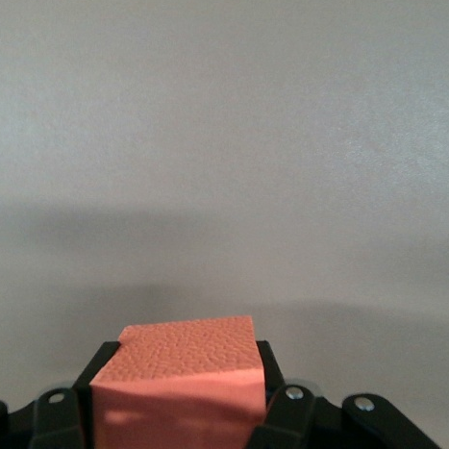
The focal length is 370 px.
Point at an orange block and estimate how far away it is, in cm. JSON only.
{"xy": [182, 384], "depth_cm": 12.6}
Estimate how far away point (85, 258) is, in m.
0.29
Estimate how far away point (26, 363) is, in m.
0.31
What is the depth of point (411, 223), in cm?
25.5
